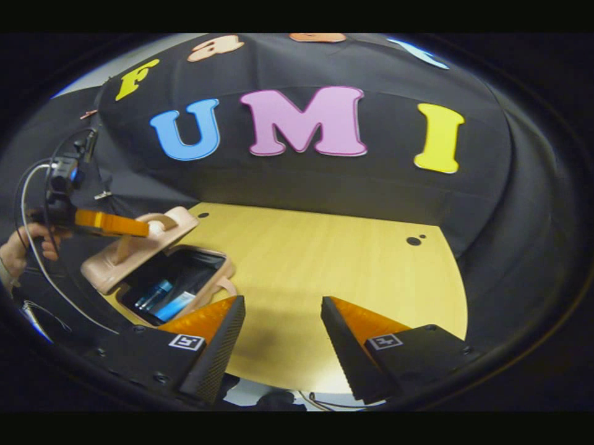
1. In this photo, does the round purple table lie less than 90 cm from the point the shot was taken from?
I'd need a view that shows the round purple table, and this one doesn't.
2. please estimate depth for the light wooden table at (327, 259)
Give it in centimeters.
Roughly 52.6 cm.
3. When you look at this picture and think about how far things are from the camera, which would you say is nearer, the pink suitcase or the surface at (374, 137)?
Should be the pink suitcase.
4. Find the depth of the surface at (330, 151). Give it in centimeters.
It's roughly 53.9 cm from the lens.
